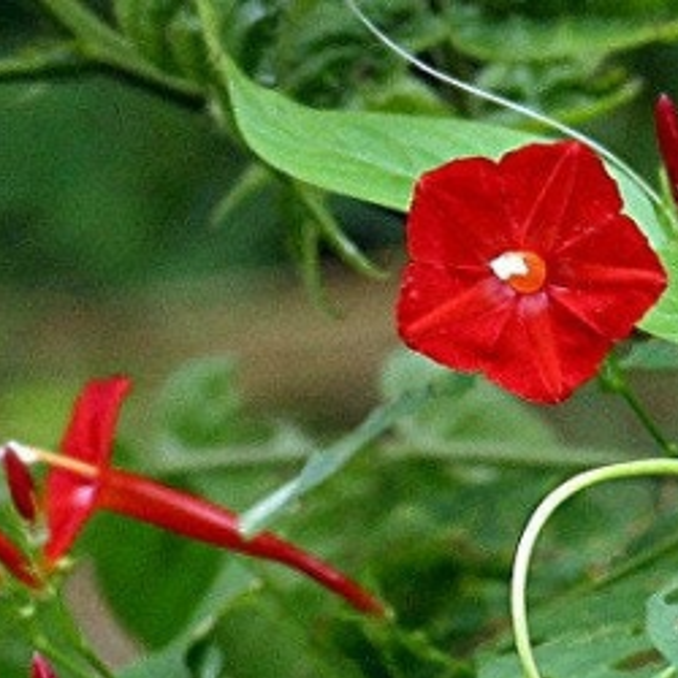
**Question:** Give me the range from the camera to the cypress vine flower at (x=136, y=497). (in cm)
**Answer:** about 36.0 cm

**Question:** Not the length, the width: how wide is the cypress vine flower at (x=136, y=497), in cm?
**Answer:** about 1.9 cm

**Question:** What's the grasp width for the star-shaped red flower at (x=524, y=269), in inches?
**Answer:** about 0.7 in

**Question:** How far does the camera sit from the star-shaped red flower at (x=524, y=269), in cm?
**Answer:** about 30.0 cm

